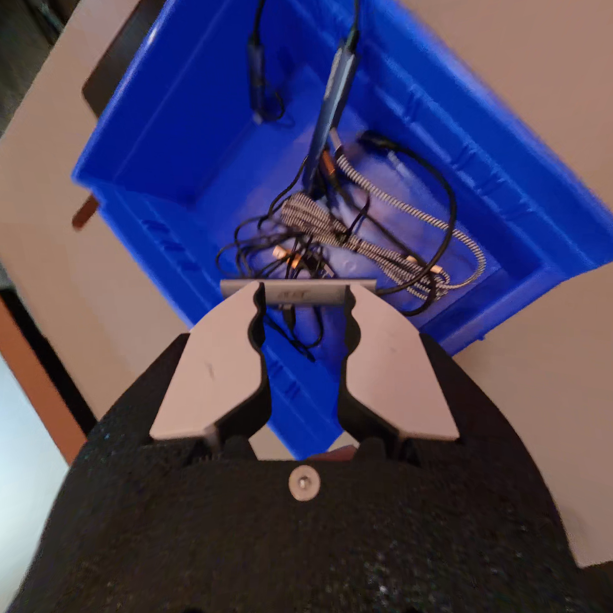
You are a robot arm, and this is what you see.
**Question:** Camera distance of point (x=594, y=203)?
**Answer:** Close to 12cm.

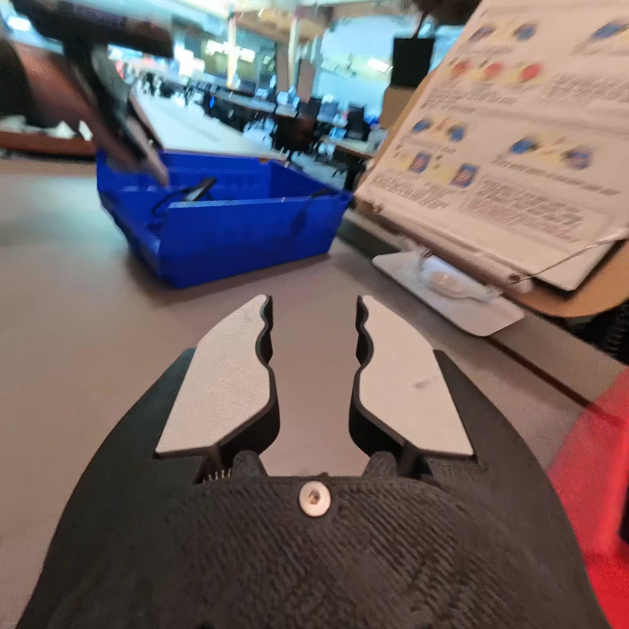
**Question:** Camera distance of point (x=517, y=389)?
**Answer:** Close to 30cm.

